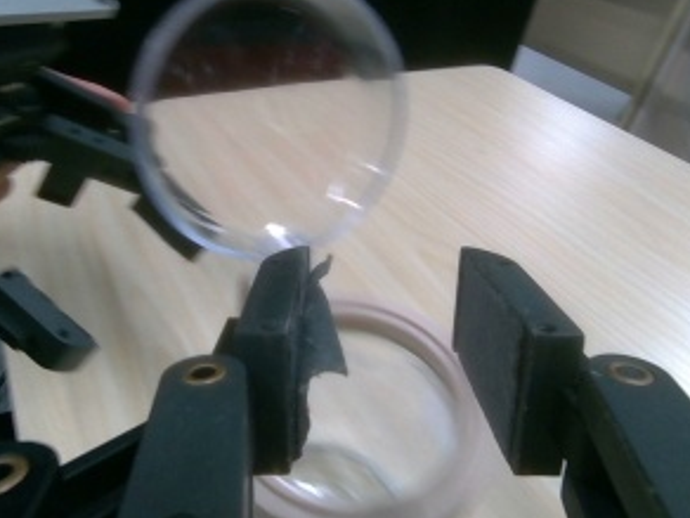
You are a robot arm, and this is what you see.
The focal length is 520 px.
Operator: Ranking the point at (192,280) and the point at (575,197) by distance from the camera, which comes out farther?
Robot: point at (575,197)
Operator: Need the camera-distance difference: the point at (72,386) minus the point at (339,512). Give it in mm.
Robot: 123
Operator: Camera-to-point at (412,339) range in mm?
Robot: 159
Operator: From where this photo was taken, how far away is the point at (114,221) in mm?
Robot: 335
Operator: What depth does the camera see the point at (239,296) at in mm?
Robot: 296
Operator: The point at (72,386) is how far from the point at (412,339) in mm?
Robot: 171
